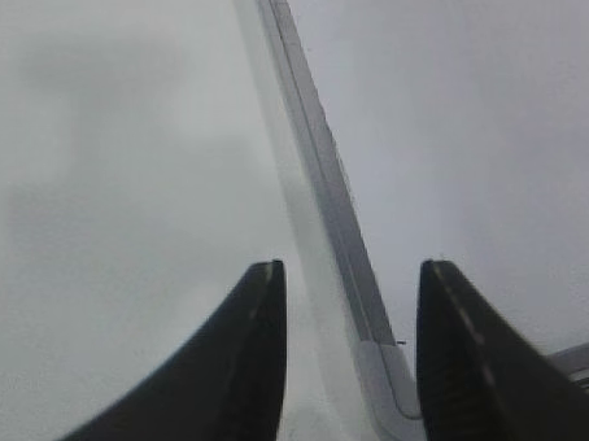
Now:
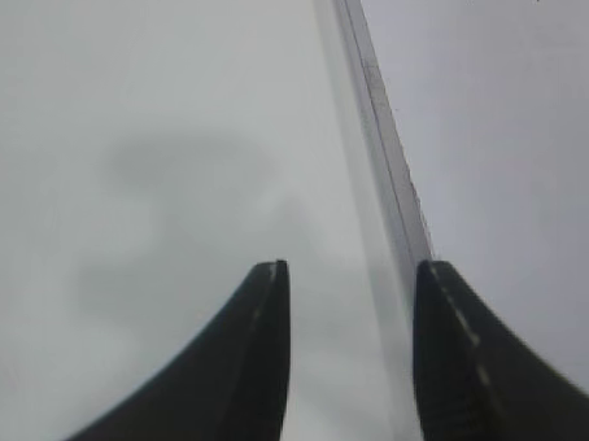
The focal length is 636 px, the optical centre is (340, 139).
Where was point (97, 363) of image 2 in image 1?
[18, 334]
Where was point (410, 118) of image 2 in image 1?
[323, 57]
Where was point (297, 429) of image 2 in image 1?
hidden
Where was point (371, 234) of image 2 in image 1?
[290, 180]
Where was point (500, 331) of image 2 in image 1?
on the gripper
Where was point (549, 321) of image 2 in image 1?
[461, 252]
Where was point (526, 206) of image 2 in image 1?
[438, 142]
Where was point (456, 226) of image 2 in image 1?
[372, 167]
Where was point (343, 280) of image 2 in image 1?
[264, 229]
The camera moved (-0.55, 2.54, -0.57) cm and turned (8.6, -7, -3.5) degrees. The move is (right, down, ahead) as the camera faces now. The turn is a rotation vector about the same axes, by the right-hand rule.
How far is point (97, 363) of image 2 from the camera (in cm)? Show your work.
Match in image 1: (18, 334)
Lens distortion: small
With the camera's turn undone = (18, 334) rotated by (-8.6, 7, 3.5) degrees = (82, 412)
Parallax in y = 412 - 363 = 49 px
Pixels from centre = 412 - 139 = 273 px
Depth = (focal length * move down - pixels from centre * move ahead) / parallax = (636 * 2.54 - 273 * (-0.57)) / 49 = (1615.44 - (-155.61)) / 49 = 1771.05 / 49 = 36.1 cm
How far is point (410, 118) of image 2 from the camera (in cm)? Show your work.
Match in image 1: (323, 57)
Lens distortion: small
With the camera's turn undone = (323, 57) rotated by (-8.6, 7, 3.5) degrees = (403, 154)
Parallax in y = 154 - 118 = 36 px
Pixels from centre = 154 - 139 = 15 px
Depth = (focal length * move down - pixels from centre * move ahead) / parallax = (636 * 2.54 - 15 * (-0.57)) / 36 = (1615.44 - (-8.55)) / 36 = 1623.99 / 36 = 45.1 cm
